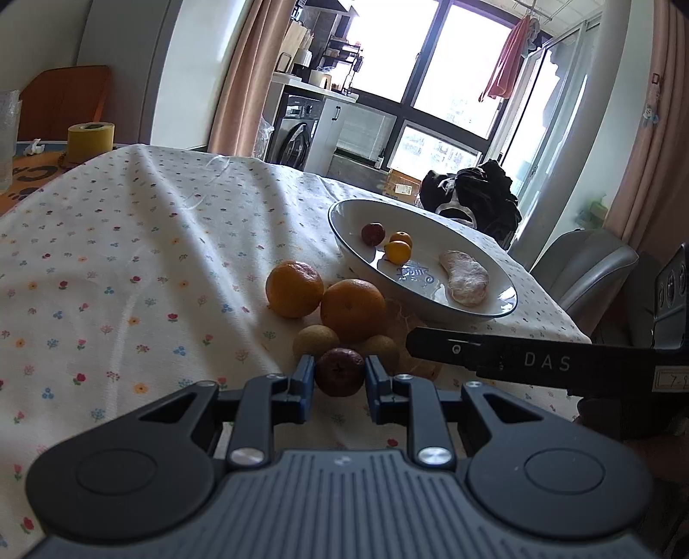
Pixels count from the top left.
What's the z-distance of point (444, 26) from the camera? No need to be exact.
Somewhere near 201 cm.

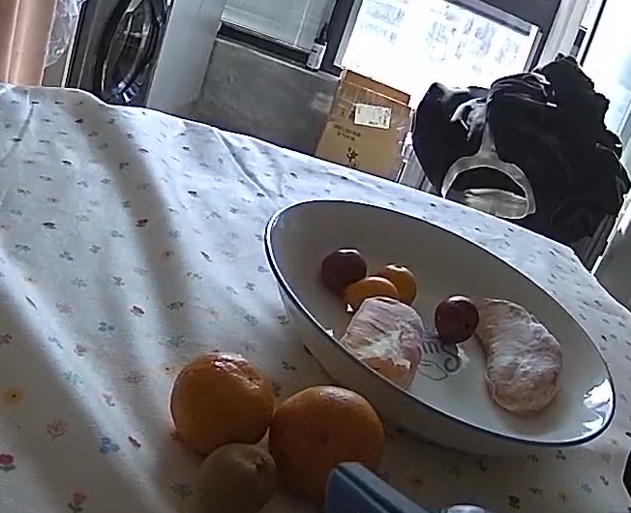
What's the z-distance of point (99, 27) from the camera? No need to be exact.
Somewhere near 170 cm.

